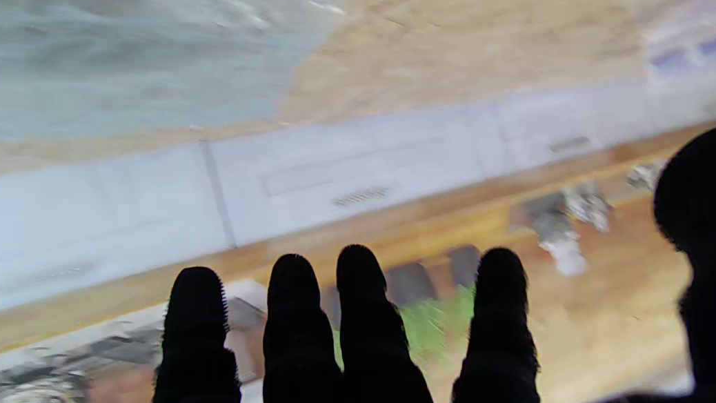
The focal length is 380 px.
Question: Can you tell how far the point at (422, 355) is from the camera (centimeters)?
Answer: 46.6 centimeters

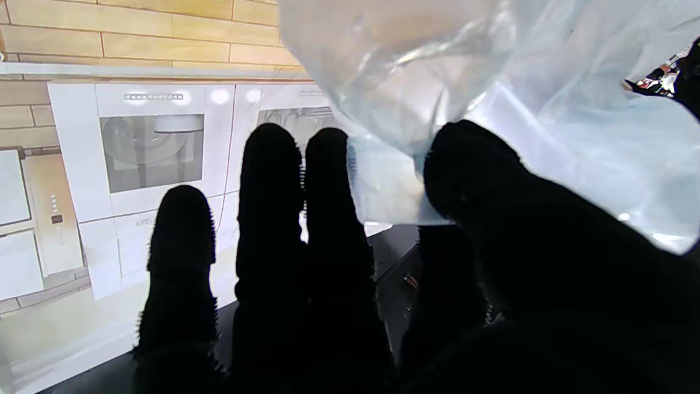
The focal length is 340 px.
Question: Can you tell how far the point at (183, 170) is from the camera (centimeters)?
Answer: 52.5 centimeters

